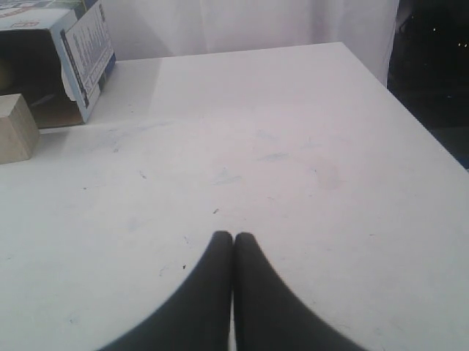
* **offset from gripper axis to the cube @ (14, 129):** Left: 21.3 centimetres, down: 2.5 centimetres.
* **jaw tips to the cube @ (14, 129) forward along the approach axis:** 24.8 centimetres.
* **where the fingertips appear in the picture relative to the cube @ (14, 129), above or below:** Below.
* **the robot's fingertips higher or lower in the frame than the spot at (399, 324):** Higher.
